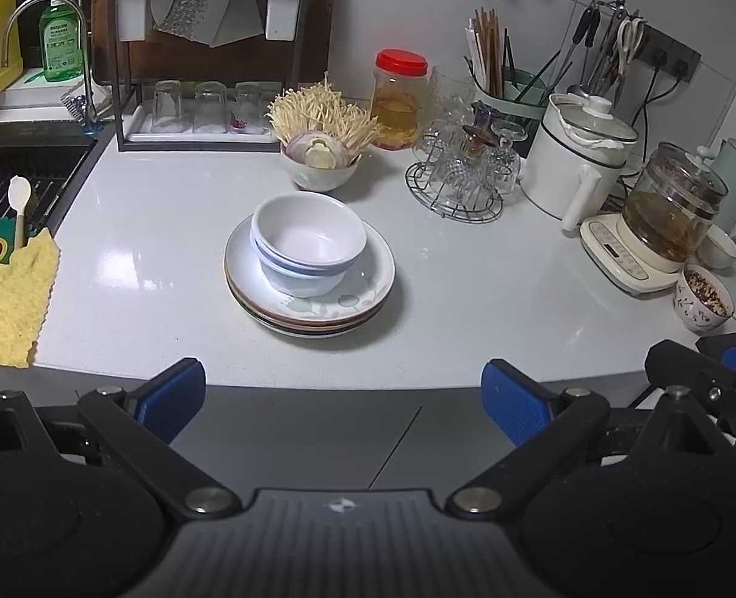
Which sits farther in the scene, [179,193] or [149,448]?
[179,193]

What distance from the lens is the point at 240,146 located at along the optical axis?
70.0 centimetres

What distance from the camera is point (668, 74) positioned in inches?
32.32

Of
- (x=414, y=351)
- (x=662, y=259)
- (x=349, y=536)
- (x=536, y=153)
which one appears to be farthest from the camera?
(x=536, y=153)

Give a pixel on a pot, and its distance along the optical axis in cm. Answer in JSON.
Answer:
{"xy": [584, 168], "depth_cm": 65.9}

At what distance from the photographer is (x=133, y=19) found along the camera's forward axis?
50.2cm

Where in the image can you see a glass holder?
(462, 174)

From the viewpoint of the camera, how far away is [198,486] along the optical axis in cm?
6.3

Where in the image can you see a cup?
(703, 299)

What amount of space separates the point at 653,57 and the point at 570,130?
452mm

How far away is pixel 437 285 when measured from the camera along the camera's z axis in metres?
0.579

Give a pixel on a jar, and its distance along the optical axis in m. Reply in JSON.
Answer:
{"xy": [398, 98], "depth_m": 0.745}

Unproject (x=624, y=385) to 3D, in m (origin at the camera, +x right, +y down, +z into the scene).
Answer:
(0.359, 0.127, 0.562)

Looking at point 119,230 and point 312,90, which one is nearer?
point 119,230

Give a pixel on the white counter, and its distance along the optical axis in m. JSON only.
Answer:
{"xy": [474, 302], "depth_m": 0.570}

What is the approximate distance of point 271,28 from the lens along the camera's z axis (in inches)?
22.50

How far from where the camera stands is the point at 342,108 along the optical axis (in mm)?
648

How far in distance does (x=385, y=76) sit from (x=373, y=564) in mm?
787

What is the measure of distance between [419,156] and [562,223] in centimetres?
28.3

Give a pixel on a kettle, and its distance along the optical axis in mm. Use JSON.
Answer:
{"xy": [663, 217], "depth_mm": 612}

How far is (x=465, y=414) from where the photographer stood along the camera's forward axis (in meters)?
0.518

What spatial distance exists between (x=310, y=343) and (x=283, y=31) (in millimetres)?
450

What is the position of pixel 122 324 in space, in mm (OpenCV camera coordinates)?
(-259, 31, 437)
